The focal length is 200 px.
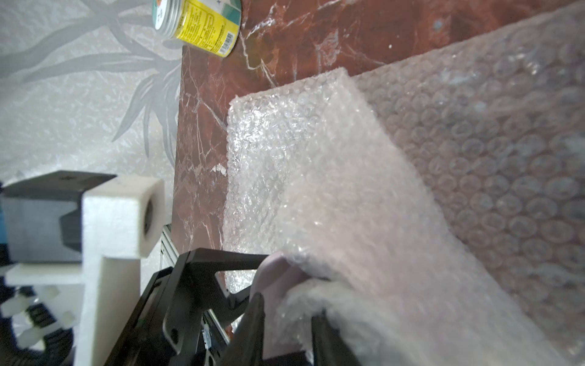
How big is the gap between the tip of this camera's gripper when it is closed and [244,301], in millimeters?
93

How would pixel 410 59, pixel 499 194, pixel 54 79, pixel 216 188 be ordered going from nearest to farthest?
1. pixel 499 194
2. pixel 410 59
3. pixel 216 188
4. pixel 54 79

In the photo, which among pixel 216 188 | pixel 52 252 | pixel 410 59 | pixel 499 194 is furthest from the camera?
pixel 216 188

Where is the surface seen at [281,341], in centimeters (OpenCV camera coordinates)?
(-0.2, 6.8, 9.5)

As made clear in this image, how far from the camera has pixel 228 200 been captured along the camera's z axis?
12.17 inches

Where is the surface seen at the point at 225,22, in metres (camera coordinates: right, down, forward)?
(-0.076, -0.192, 0.260)

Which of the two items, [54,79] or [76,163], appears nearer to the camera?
[54,79]

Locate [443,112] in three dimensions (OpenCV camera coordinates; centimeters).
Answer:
(9.5, -4.0, 12.4)

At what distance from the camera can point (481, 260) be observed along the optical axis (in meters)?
0.114

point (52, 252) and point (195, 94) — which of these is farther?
point (195, 94)

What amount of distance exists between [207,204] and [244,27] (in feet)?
0.848

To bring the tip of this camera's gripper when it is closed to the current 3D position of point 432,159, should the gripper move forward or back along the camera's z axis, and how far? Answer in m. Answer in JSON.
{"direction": "forward", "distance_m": 0.034}

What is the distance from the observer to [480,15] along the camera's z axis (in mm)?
111

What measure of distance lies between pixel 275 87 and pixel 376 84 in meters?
0.115

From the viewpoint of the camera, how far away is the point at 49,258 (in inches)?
3.06

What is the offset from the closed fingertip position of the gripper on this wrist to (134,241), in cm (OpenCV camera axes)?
(-6.2, -2.9, -1.2)

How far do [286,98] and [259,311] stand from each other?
7.12 inches

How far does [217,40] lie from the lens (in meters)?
0.271

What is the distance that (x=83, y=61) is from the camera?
38.7cm

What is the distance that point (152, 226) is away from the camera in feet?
0.316

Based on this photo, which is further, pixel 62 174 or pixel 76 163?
pixel 76 163

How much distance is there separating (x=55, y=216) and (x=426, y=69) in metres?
0.198

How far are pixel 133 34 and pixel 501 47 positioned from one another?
0.570 meters

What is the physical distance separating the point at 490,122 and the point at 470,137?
0.033 feet

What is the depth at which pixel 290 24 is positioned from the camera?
0.210m

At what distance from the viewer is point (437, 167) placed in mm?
127

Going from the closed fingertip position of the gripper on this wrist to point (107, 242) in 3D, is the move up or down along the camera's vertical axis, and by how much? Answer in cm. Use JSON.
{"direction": "up", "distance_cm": 3.0}
